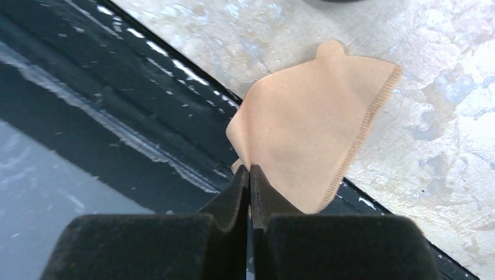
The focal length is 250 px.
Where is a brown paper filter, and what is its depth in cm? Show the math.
Position in the image: (297, 128)
Endpoints: (253, 85), (360, 144)
Size in the image = sqrt((360 - 253)^2 + (144 - 85)^2) = 122 px
Actual size: about 8.2 cm
Depth = focal length * actual size / size in the image = 250 * 8.2 / 122 = 16.8 cm
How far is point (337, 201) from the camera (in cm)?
18.9
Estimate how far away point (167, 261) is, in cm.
3.0
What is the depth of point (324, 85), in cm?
15.4
